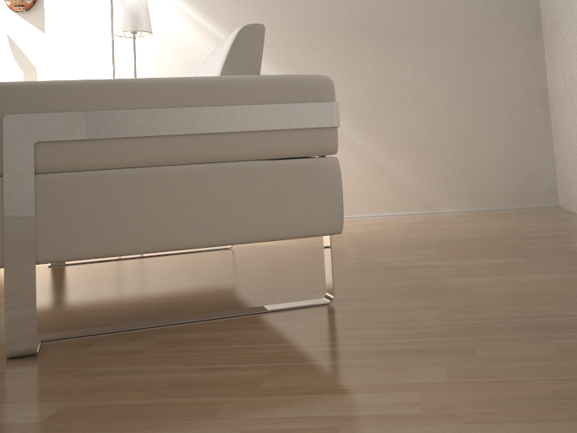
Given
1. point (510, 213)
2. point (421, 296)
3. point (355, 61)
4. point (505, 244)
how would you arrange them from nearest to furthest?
point (421, 296), point (505, 244), point (510, 213), point (355, 61)

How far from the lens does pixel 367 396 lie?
1223 millimetres

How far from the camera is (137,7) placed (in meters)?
3.96

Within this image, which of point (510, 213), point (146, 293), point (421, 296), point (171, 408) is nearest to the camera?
point (171, 408)

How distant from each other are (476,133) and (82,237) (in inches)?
123

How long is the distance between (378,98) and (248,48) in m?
2.61

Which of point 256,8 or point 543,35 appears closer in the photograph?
point 543,35

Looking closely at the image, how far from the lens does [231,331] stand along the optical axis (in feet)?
5.74

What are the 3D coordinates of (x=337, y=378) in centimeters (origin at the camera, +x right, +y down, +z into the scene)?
(8, 27, 133)

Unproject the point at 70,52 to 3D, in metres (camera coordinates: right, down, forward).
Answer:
(-1.40, -1.04, 4.74)

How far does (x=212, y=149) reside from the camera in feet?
5.65

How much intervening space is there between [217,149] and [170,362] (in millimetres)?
476

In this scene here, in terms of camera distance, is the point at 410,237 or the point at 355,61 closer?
the point at 410,237

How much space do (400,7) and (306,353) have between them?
10.7 ft

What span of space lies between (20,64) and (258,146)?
357 cm

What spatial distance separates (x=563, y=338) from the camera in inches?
57.3

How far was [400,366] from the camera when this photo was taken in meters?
1.36

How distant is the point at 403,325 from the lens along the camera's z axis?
1.67 metres

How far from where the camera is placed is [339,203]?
181cm

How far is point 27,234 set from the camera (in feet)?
5.36

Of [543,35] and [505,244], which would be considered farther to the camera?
[543,35]

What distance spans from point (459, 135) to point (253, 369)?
126 inches

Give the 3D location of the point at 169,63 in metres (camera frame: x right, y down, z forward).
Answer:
(-0.75, -0.95, 4.62)
